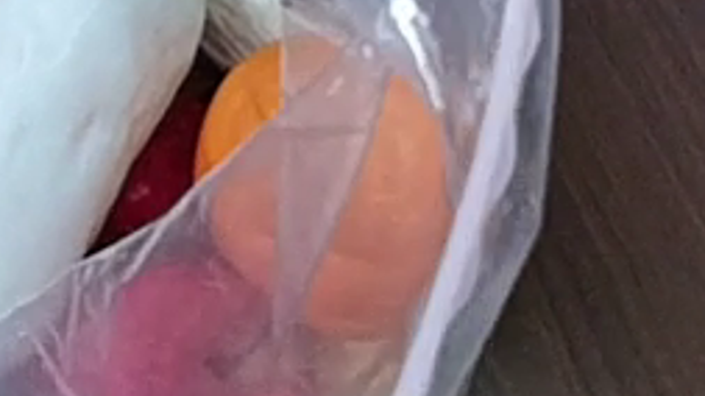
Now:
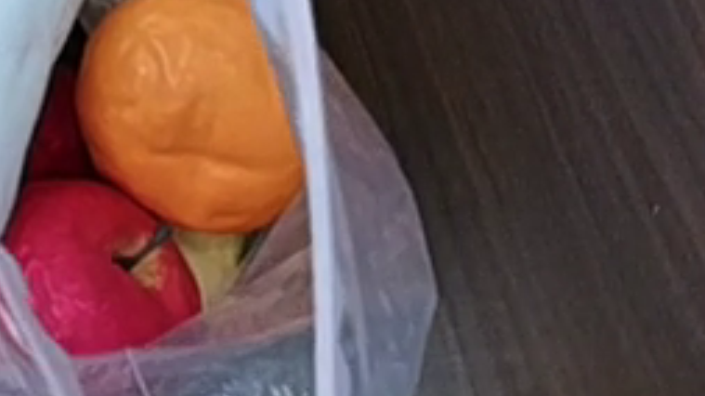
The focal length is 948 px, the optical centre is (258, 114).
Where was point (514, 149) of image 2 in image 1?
[645, 219]
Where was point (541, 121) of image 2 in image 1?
[671, 186]
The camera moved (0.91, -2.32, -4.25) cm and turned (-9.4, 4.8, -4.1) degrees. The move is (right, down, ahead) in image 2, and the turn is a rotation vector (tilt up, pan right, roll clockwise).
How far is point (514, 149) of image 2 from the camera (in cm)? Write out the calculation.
Same point in image 1: (645, 219)
Lens distortion: too large to triangulate
Depth ≈ 41.5 cm
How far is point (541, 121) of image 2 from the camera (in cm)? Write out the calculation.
Same point in image 1: (671, 186)
Lens distortion: too large to triangulate
Depth ≈ 42.0 cm
